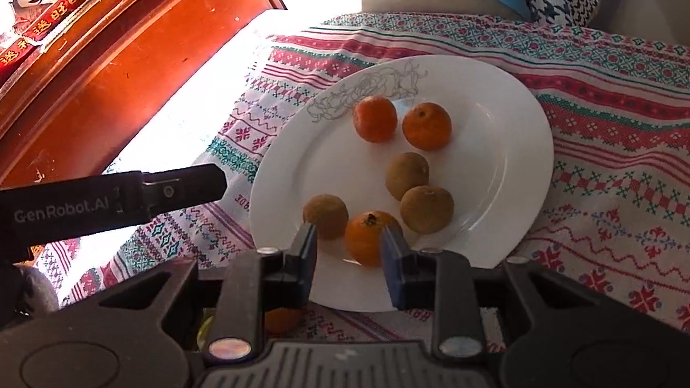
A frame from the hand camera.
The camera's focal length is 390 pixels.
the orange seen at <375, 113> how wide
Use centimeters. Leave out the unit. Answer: 2.9
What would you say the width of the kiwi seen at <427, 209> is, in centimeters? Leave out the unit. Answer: 2.8
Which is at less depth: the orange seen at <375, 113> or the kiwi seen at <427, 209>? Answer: kiwi
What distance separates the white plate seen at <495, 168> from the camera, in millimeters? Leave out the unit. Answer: 218
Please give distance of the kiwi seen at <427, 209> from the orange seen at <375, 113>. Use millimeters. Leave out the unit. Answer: 86
